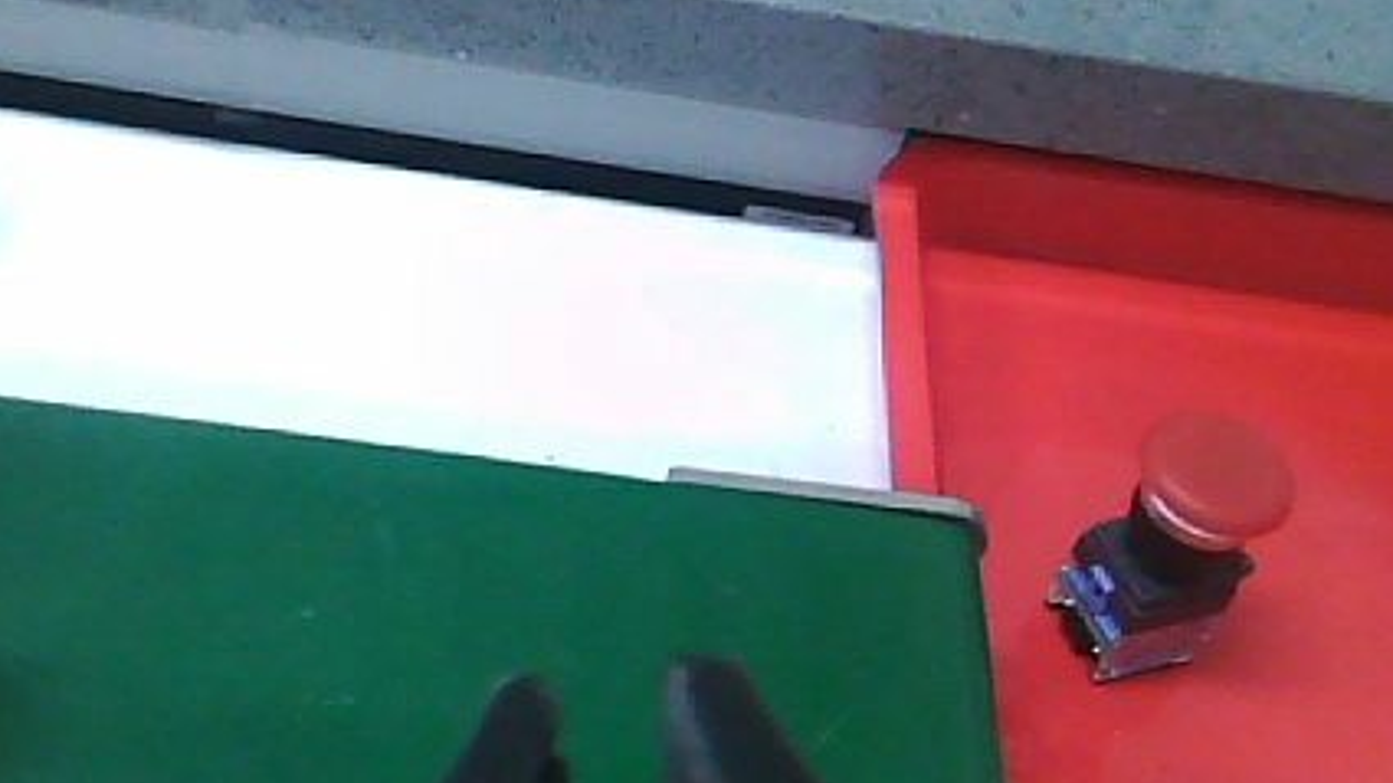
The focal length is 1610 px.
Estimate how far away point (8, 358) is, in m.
0.473
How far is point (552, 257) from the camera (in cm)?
53.3
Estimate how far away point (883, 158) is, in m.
0.536
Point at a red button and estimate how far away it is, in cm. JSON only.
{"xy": [1217, 479], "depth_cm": 39.8}
